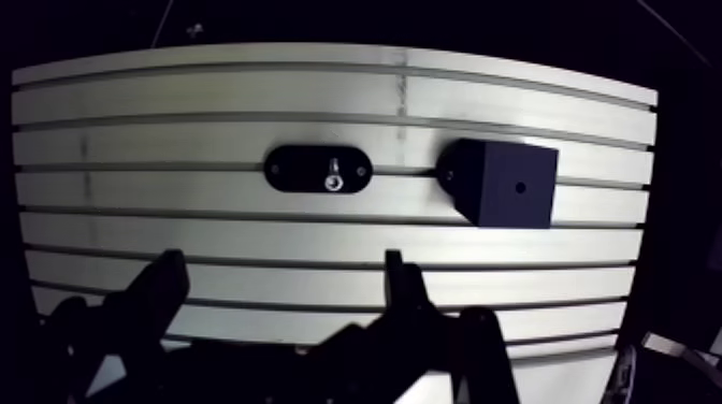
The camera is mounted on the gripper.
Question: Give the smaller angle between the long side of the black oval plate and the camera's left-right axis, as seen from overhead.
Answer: Roughly 3°

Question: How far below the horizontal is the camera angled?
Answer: Roughly 78°

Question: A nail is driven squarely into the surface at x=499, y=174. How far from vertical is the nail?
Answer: Roughly 1°

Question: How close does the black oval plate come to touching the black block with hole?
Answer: Roughly 6.4 centimetres

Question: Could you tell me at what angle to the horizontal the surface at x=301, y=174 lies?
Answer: Roughly 15°

